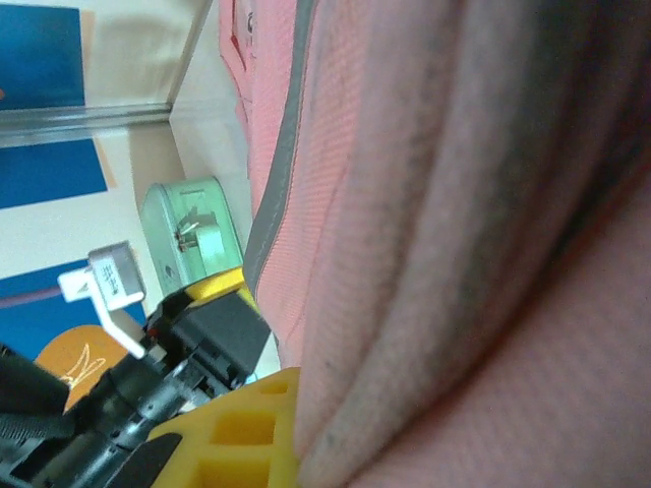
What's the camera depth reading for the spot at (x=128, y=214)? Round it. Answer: 72 centimetres
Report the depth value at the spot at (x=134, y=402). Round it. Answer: 26 centimetres
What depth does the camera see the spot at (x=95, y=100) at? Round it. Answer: 66 centimetres
